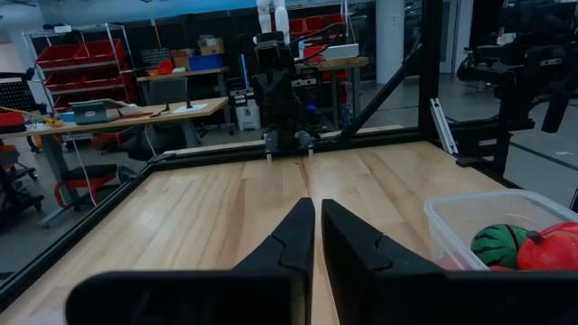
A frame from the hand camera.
Depth-wise, how much farther is the spot at (133,96) than the spot at (438,169)?
Approx. 3.08 m
Compare the depth of the spot at (526,92) and the spot at (558,188). Which is farther?
The spot at (558,188)
Would you say the spot at (361,120) sits under 1.2 m away from the camera? (Y/N)
Y
Estimate how far from the lens the spot at (91,32) is.
Approx. 3.66 m
Depth estimate for the spot at (28,23), please.
Approx. 3.57 m
need distance the spot at (558,188) to the spot at (28,23)
Approx. 5.67 m
Determine the distance from the spot at (438,169) to the spot at (361,120).
Approx. 0.24 m
